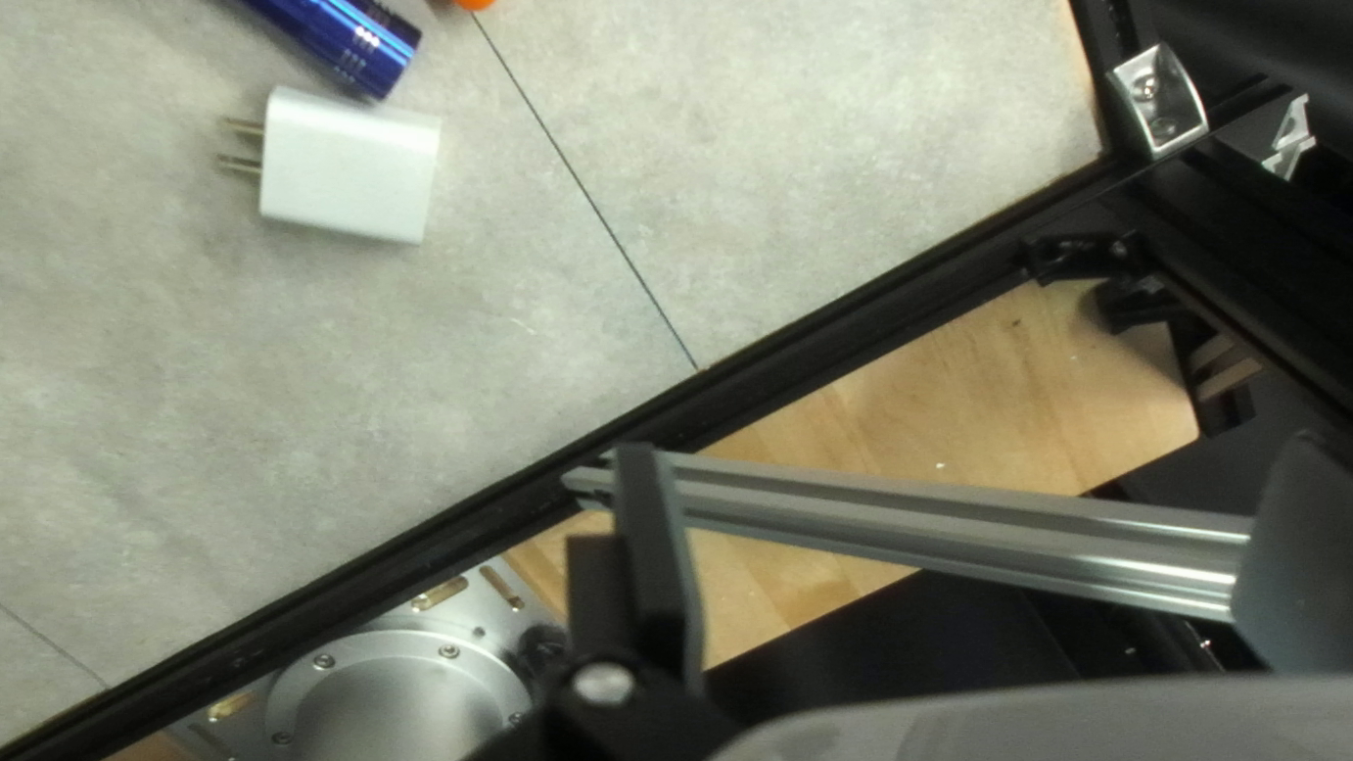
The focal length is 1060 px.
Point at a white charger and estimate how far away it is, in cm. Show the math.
Pixel: (349, 153)
Edges: (315, 225), (338, 100)
Apparent size = sqrt((338 - 315)^2 + (225 - 100)^2) = 127 px
Real size ≈ 3.9 cm
Depth = focal length * real size / apparent size = 1060 * 3.9 / 127 = 32.6 cm
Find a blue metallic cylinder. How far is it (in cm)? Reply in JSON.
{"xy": [349, 17], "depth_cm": 30.6}
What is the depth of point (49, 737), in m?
0.481
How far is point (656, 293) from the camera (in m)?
0.385
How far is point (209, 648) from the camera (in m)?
0.462
